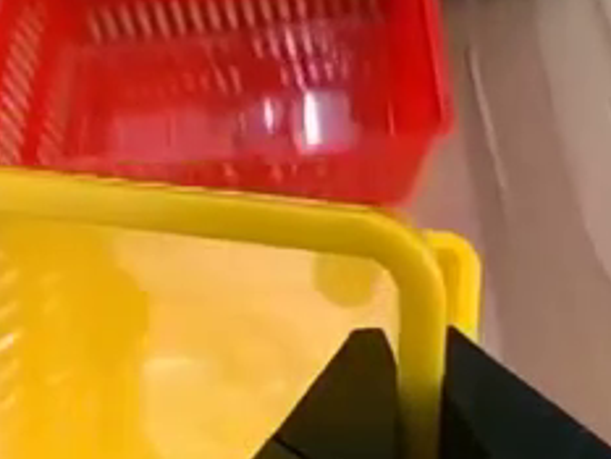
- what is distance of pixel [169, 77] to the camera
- 332 mm.
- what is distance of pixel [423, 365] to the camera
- 85 mm.
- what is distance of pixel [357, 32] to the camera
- 331 mm.
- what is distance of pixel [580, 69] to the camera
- 317 mm.
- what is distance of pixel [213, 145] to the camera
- 317 mm.
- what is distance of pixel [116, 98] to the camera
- 330 mm.
